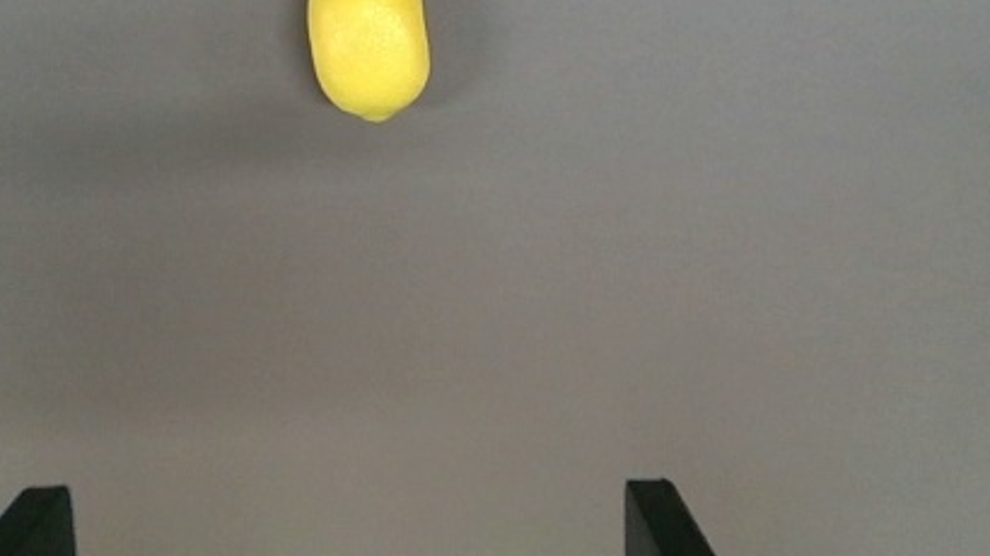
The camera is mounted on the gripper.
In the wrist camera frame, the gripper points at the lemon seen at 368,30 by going up.
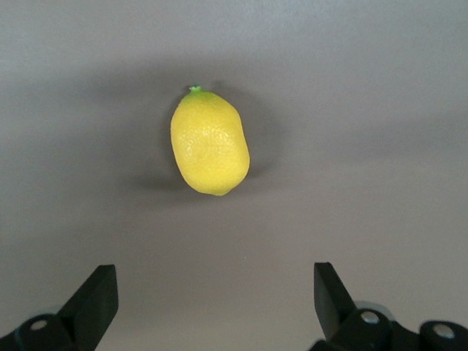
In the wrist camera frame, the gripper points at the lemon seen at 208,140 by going up.
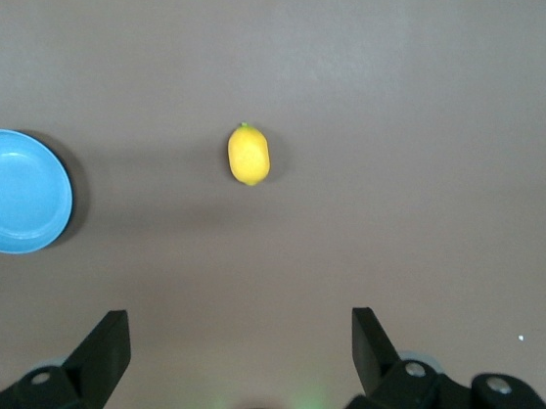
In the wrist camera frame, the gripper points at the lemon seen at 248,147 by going up.
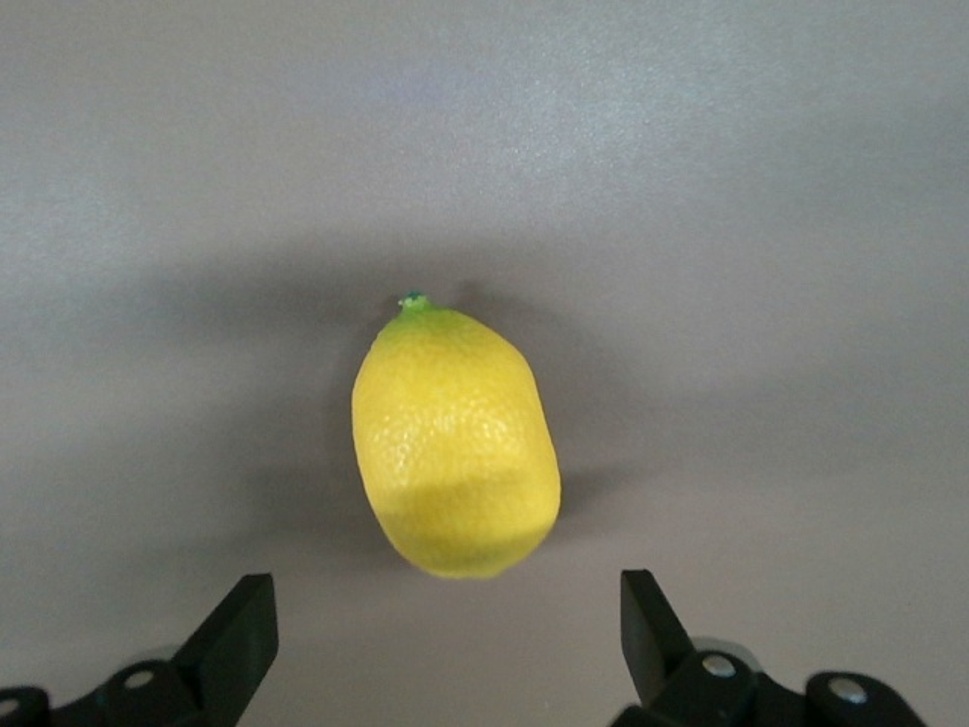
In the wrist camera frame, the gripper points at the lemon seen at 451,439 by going up.
